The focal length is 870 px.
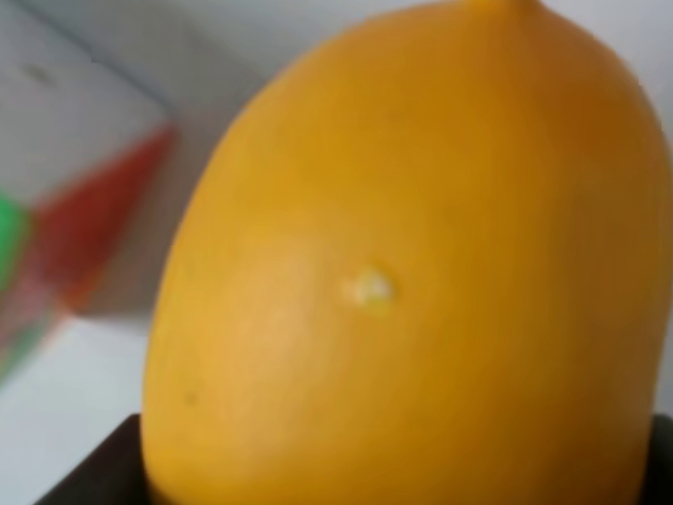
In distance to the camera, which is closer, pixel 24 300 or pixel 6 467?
pixel 24 300

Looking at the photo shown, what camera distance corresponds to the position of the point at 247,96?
0.156m

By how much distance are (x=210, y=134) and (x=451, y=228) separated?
96 mm

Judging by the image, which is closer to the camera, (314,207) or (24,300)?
(314,207)

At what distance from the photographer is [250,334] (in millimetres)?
78

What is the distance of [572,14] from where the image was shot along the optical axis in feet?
0.461

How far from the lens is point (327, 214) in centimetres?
7.6

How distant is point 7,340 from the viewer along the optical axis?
0.142 m

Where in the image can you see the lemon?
(408, 294)

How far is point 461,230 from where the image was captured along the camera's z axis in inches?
2.89

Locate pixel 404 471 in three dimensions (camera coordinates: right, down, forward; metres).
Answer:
(0.006, 0.019, 0.075)

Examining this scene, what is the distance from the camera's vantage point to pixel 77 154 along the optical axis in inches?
5.05

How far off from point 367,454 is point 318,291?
0.014 metres

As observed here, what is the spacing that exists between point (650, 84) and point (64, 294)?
109mm

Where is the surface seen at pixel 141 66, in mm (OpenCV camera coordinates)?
(-34, -33, 155)

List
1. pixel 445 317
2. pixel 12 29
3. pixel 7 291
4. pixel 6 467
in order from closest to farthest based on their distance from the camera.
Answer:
pixel 445 317 < pixel 7 291 < pixel 12 29 < pixel 6 467

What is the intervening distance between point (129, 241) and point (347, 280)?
0.358 ft

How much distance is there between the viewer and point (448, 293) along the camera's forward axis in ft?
0.240
